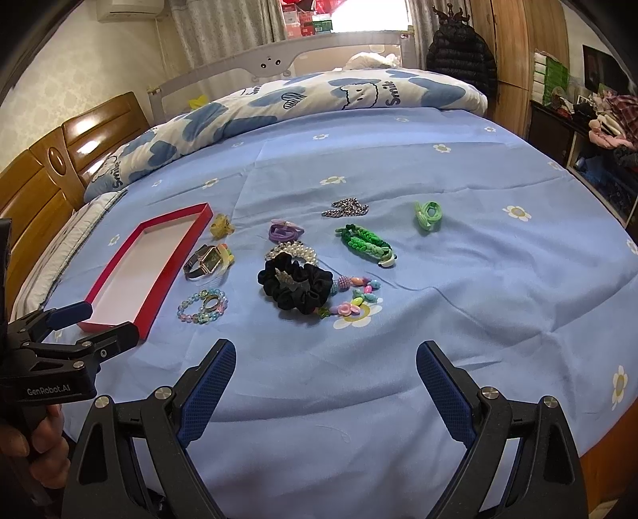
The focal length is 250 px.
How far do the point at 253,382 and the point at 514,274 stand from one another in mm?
295

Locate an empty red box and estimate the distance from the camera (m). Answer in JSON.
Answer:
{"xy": [119, 255], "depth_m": 0.381}

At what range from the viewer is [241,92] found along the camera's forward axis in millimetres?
877

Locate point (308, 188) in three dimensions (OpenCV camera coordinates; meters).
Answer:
(-0.030, -0.157, 0.430)

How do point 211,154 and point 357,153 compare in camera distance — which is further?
point 211,154

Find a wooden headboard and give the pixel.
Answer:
(47, 159)

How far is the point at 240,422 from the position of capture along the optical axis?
0.549ft

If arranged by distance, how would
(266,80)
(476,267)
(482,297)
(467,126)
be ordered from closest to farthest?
1. (482,297)
2. (476,267)
3. (467,126)
4. (266,80)

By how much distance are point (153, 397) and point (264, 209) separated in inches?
14.79

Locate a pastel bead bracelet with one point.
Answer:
(202, 305)

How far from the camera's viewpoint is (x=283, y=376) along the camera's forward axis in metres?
0.19

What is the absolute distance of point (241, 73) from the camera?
1.16 m

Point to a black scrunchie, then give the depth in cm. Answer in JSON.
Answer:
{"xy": [296, 285], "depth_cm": 25.4}

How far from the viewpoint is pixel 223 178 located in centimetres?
55.3

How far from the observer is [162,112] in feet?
4.13

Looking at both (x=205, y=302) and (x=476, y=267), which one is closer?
(x=476, y=267)

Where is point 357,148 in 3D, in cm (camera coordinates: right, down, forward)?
(8.0, -31.0, 54.6)

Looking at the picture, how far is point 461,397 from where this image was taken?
0.224ft

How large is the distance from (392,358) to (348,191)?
1.000 ft

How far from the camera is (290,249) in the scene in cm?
30.7

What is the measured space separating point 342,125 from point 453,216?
588 mm
